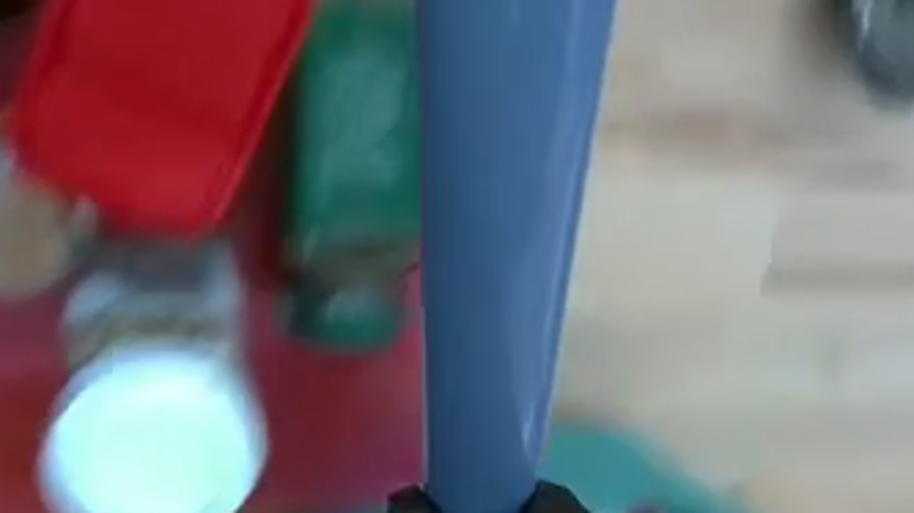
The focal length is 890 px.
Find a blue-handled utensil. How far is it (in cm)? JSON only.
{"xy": [511, 171], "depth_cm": 7.9}
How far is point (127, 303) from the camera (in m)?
0.211
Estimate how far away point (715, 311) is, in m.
0.342
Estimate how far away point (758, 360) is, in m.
0.357
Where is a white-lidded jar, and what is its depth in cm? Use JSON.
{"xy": [152, 443], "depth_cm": 19.0}
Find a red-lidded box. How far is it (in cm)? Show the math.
Position in the image: (157, 56)
Opposite edges: (42, 15), (274, 107)
Span in pixels = √((274 - 42)² + (107 - 15)²) = 250 px
Physical span ≈ 4.8 cm
Depth = focal length × physical span / span in pixels = 890 × 4.8 / 250 = 17.1 cm
